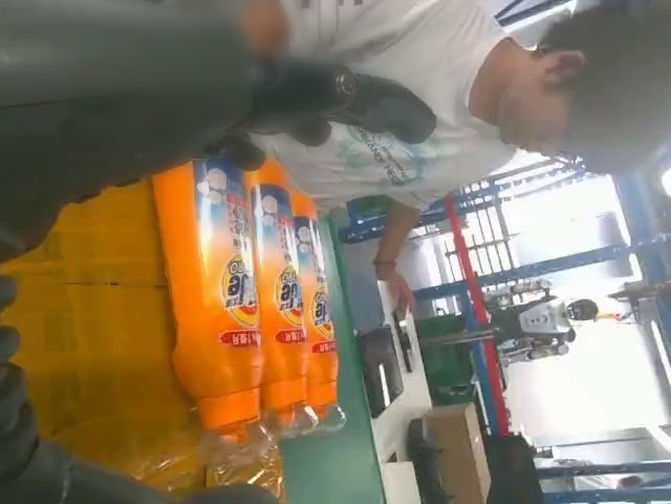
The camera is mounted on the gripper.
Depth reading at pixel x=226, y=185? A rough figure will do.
42 centimeters

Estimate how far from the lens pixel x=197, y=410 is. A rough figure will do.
39 centimeters

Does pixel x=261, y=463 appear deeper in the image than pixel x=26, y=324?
yes

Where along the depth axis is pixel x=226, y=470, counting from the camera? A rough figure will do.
41 centimeters

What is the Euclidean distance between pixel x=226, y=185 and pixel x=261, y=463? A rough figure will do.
28 centimeters

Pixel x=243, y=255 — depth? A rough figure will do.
41 centimeters

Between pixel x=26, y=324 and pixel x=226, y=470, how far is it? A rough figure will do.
23 centimeters

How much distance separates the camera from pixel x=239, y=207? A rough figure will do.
43 centimeters

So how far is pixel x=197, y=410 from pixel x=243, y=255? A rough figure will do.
14 centimeters

